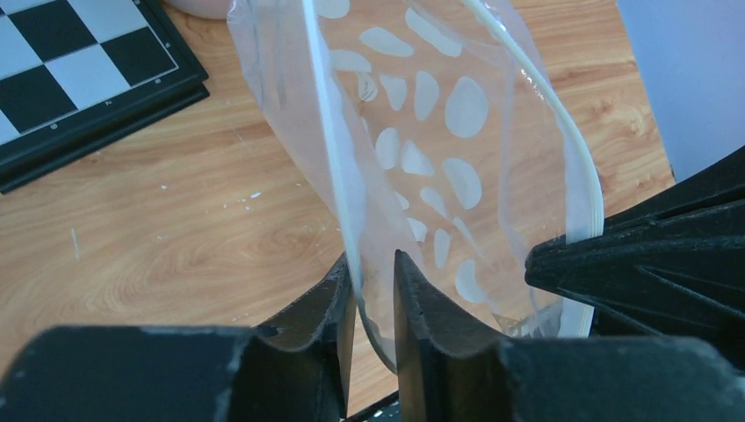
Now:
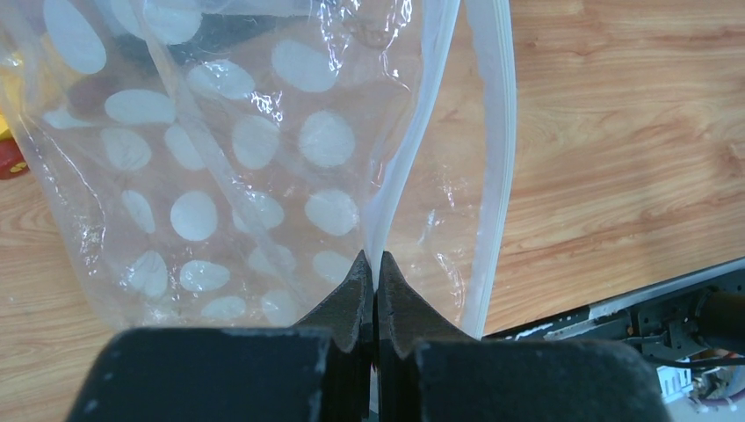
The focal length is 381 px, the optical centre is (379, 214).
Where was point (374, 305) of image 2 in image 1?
on the gripper
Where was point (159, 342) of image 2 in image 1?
on the gripper
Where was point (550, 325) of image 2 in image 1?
hidden
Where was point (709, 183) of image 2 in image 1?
hidden
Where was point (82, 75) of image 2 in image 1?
out of view
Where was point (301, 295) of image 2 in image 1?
hidden
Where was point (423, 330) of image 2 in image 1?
on the gripper
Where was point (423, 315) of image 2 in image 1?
on the gripper
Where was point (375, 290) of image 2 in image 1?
on the gripper
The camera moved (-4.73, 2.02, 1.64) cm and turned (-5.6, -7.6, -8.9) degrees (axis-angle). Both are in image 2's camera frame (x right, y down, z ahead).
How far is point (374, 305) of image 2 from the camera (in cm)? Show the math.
Match in image 1: it moves with the camera, so can't triangulate
Estimated depth: about 9.8 cm
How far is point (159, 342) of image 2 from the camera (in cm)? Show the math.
Match in image 1: it moves with the camera, so can't triangulate
Estimated depth: about 3.3 cm
